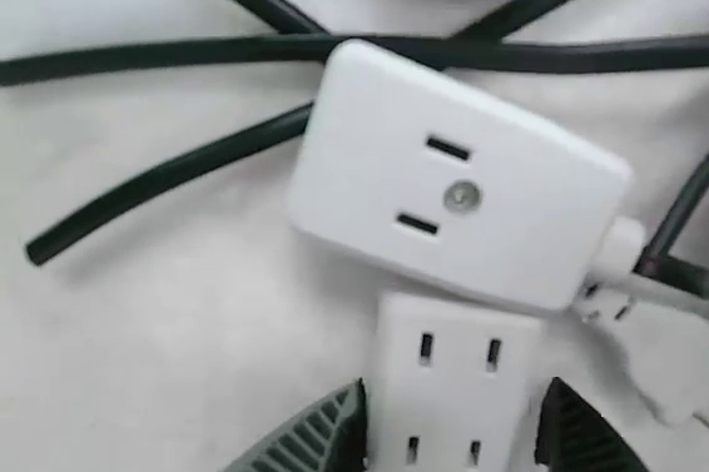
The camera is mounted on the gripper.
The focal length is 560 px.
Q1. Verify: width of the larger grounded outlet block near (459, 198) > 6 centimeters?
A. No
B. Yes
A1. A. No

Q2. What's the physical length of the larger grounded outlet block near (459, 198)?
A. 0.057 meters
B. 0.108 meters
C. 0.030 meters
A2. A. 0.057 meters

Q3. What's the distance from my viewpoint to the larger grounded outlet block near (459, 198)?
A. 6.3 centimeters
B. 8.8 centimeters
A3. B. 8.8 centimeters

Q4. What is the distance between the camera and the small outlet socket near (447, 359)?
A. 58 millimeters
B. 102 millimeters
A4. B. 102 millimeters

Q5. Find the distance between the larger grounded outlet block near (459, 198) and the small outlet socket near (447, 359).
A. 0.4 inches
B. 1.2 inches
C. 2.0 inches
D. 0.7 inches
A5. B. 1.2 inches

